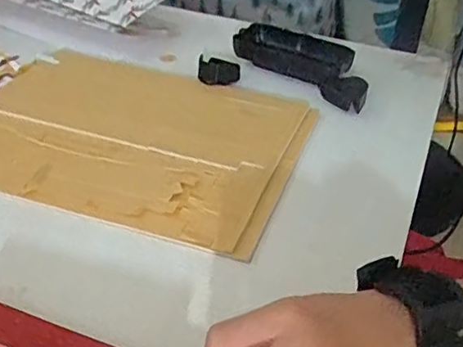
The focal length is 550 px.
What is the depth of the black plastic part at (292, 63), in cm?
51.5
